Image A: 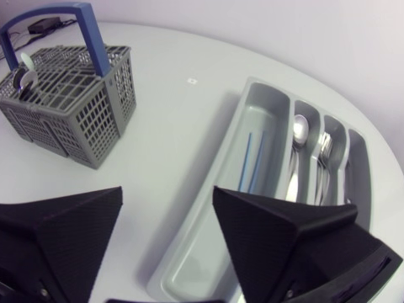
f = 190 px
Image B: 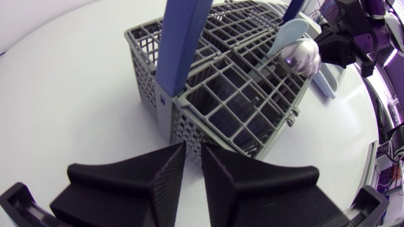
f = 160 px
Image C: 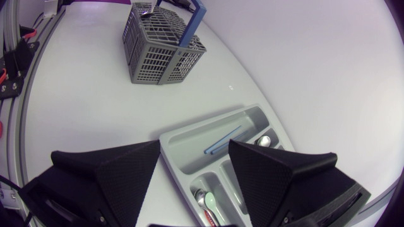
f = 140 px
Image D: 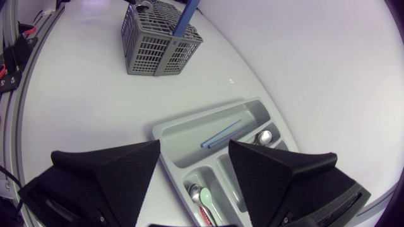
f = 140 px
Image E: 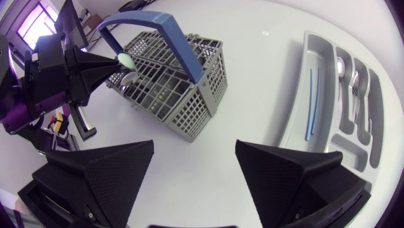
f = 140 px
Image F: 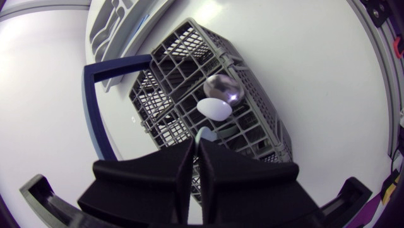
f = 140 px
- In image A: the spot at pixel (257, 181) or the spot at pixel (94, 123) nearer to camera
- The spot at pixel (94, 123)
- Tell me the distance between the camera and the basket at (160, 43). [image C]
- 0.236 m
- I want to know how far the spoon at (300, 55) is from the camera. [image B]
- 0.131 m
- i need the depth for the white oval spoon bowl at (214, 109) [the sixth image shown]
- 0.107 m
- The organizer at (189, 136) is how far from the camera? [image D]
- 0.285 m
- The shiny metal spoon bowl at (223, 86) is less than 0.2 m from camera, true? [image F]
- Yep
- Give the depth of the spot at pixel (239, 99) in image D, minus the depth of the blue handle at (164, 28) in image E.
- 0.362 m
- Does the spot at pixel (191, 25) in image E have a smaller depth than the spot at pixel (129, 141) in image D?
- Nope
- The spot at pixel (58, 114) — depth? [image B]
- 0.175 m
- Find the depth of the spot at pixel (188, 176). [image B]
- 0.188 m
